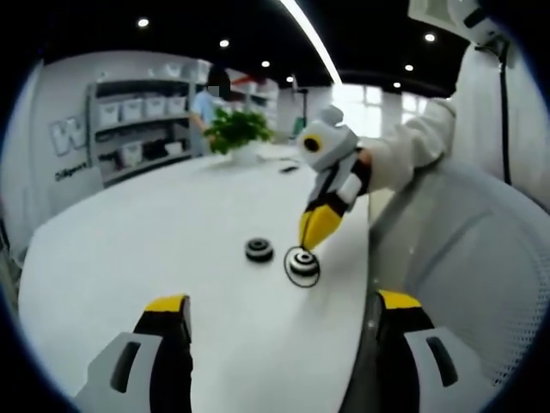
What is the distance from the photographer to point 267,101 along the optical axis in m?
3.92

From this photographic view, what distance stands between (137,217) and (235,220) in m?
0.29

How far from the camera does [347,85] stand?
3942 millimetres

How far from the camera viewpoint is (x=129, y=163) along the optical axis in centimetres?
161.2

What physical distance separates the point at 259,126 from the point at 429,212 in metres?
0.81

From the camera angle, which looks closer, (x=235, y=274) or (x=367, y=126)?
(x=235, y=274)

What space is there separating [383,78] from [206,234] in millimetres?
5592

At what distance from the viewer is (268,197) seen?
49.7 cm

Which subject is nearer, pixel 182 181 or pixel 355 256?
pixel 355 256

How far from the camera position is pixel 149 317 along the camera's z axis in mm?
65

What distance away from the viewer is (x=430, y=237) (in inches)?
6.83

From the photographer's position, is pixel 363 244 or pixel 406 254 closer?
pixel 406 254

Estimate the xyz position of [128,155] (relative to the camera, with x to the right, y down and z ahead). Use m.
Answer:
(-1.818, -0.681, 1.570)

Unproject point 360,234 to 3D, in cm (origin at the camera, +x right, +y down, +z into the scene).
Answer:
(15.6, 4.3, 32.6)

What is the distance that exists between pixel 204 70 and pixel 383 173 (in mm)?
3060

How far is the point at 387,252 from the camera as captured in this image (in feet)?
0.91

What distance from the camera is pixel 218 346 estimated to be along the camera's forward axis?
0.454 feet
